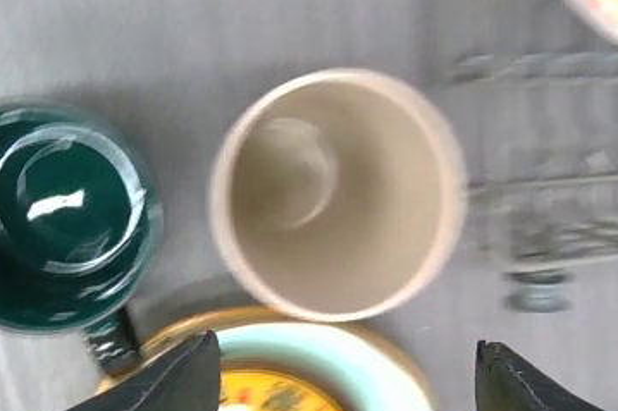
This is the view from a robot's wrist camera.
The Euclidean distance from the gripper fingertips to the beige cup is 22.2 cm.
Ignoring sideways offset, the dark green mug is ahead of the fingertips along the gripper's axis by 14.2 cm.
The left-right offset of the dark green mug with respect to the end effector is 15.1 cm to the left.
